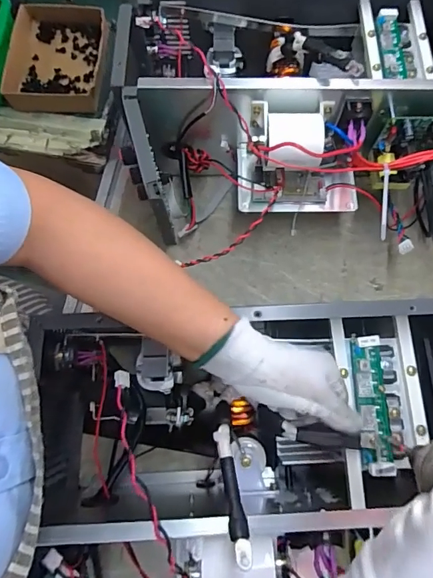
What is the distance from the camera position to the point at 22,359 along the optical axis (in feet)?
0.929

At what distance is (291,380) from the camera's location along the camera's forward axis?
0.357m

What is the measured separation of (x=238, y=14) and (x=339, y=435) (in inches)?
20.58

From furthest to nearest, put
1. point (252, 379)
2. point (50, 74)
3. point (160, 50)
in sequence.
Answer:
point (50, 74)
point (160, 50)
point (252, 379)

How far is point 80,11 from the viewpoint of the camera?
0.668 meters

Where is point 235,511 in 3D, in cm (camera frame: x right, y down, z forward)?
(1.6, 17.0, 36.1)

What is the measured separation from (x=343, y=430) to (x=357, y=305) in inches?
4.30

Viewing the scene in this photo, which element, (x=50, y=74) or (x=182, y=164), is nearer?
(x=182, y=164)

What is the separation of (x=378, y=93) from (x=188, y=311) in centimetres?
32.7

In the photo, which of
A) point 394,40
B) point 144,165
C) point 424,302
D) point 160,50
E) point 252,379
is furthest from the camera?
point 160,50

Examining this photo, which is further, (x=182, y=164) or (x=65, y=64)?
(x=65, y=64)

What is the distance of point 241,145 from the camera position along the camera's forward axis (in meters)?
0.556

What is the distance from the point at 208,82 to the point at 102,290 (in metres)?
0.263

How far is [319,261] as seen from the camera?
0.615 m

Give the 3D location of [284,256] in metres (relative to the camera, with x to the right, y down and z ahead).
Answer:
(0.099, -0.049, 0.620)

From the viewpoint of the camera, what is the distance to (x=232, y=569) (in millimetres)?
388

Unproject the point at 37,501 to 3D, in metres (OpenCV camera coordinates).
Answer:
(-0.103, 0.121, 0.273)

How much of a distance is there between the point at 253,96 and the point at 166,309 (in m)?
0.277

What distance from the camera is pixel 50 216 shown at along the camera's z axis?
12.27 inches

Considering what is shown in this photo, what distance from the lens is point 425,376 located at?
0.439 m

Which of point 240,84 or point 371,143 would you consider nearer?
point 240,84

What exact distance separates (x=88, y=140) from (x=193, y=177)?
172 mm

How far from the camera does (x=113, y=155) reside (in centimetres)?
65.1
